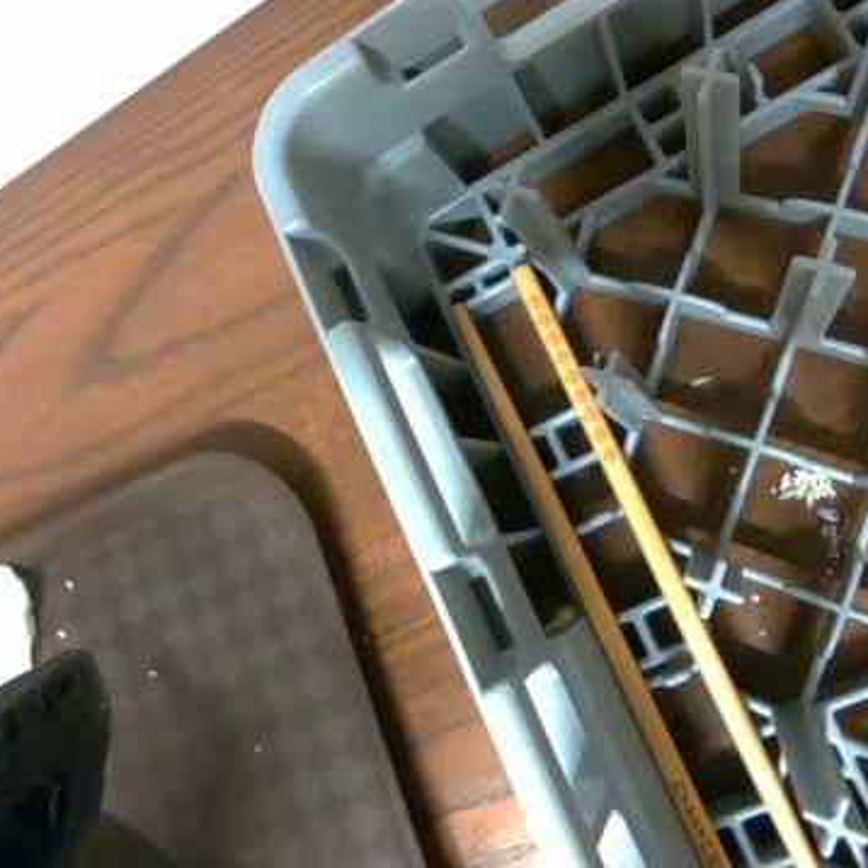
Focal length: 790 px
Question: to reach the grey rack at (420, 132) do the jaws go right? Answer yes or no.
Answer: No.

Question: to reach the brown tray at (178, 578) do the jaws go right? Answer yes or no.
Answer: No.

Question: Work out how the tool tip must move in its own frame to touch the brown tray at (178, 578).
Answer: 124 millimeters to the left, 117 millimeters down, 192 millimeters forward.

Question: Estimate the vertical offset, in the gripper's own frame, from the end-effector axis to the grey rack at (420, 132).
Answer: 54 millimeters up.

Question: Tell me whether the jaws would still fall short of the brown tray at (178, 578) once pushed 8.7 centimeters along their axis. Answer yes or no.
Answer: Yes.

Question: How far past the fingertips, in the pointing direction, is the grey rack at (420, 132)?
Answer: 184 millimeters.

